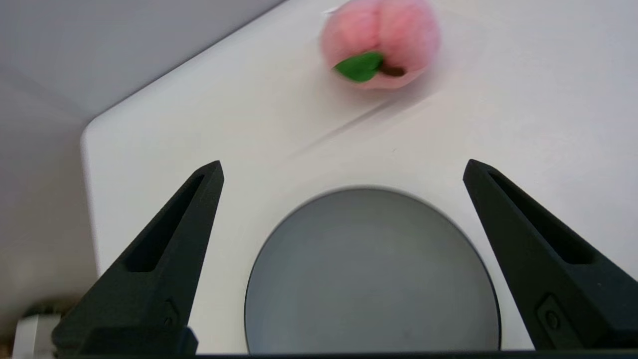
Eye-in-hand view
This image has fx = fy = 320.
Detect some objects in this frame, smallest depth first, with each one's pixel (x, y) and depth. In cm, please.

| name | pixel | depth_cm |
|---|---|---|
| pink peach toy | [372, 44] | 29.2 |
| gray round plate | [362, 270] | 30.5 |

